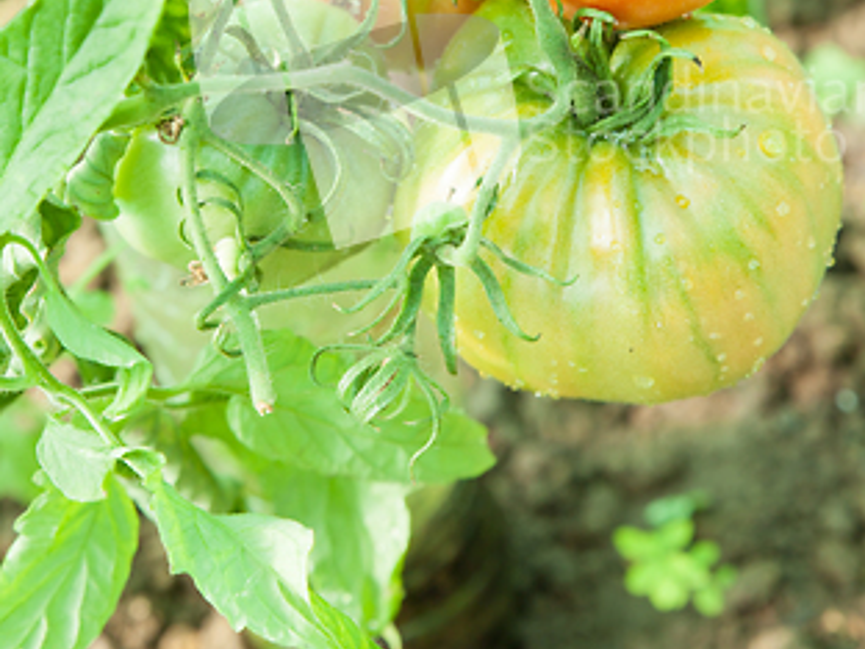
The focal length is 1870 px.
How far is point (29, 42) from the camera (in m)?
0.326
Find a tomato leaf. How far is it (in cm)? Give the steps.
Pixel: (336, 428)
Edges: (192, 375), (483, 472)
Apparent size = sqrt((483 - 192)**2 + (472 - 375)**2) = 307 px
Physical size ~ 6.6 cm
Depth = focal length * physical size / apparent size = 1870 * 6.6 / 307 = 40.2 cm
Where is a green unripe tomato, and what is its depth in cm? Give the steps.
Pixel: (641, 214)
Edges: (397, 226), (841, 187)
Apparent size = sqrt((841 - 397)**2 + (226 - 187)**2) = 446 px
Physical size ~ 9.1 cm
Depth = focal length * physical size / apparent size = 1870 * 9.1 / 446 = 38.2 cm
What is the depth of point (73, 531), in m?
0.392
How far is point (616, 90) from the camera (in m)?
0.387
